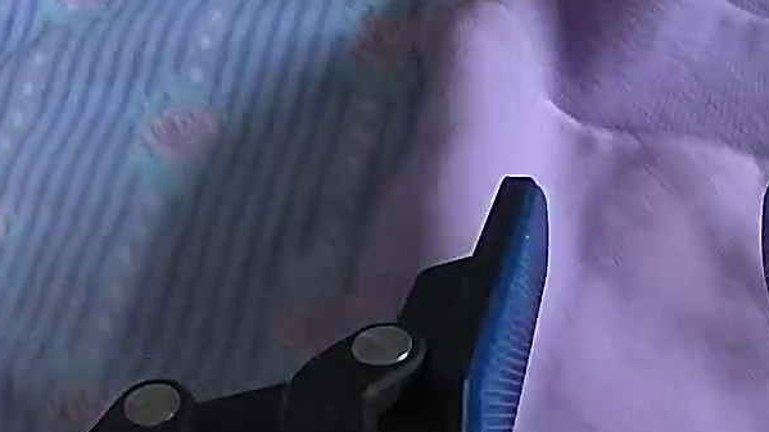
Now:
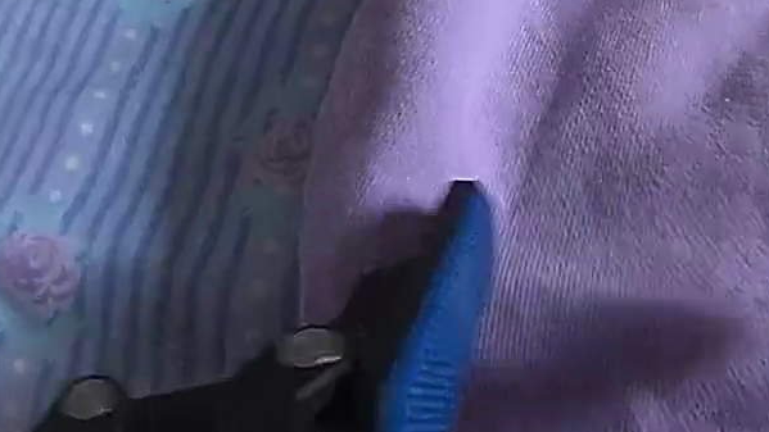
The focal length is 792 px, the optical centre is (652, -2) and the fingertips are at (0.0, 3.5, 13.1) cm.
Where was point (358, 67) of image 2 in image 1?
[375, 240]
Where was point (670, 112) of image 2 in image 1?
[671, 291]
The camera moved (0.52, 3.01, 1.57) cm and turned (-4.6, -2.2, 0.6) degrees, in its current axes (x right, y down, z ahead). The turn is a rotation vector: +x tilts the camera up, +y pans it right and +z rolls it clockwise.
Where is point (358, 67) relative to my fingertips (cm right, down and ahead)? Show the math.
Match in image 1: (375, 240)
Lens distortion: too large to triangulate
Estimated depth: about 14.0 cm
Right of the camera: about -5.5 cm
Down from the camera: about 1.3 cm
Offset = (right, down, depth) - fingertips = (-5.5, 1.3, 14.0) - (0.0, 3.5, 13.1) = (-5.5, -2.2, 0.9) cm
Between the fingers? no
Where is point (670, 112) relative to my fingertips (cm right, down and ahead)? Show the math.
Match in image 1: (671, 291)
Lens distortion: too large to triangulate
Estimated depth: about 15.1 cm
Right of the camera = (x - centre x) * depth / focal length = (670 - 652) * 15.1 / 792 = 0.3 cm
Down from the camera = (y - centre y) * depth / focal length = (112 - (-2)) * 15.1 / 792 = 2.2 cm
Offset = (right, down, depth) - fingertips = (0.3, 2.2, 15.1) - (0.0, 3.5, 13.1) = (0.3, -1.3, 2.0) cm
Between the fingers? no
